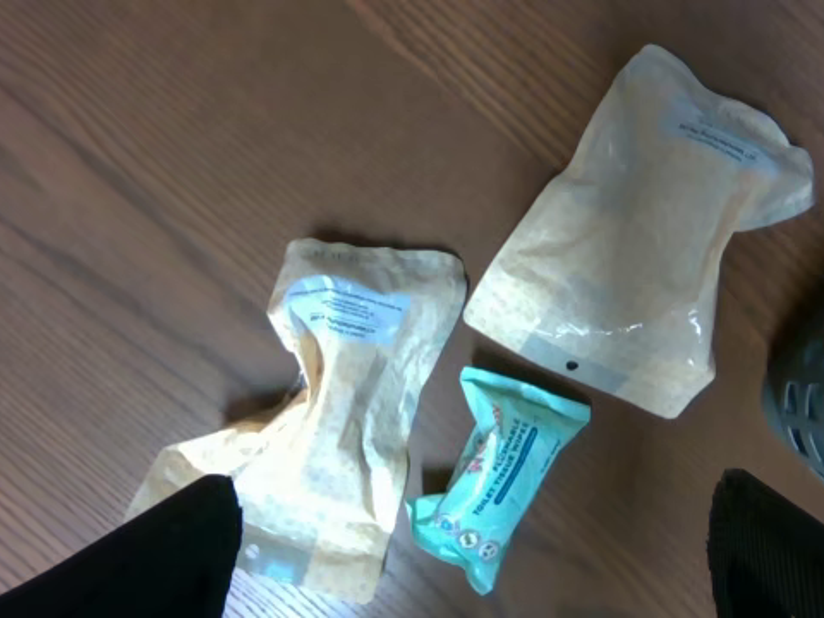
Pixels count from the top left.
The TCP, moving up or down in the tool frame to center on the teal packet located at (466, 517), needs to go 18 cm down.
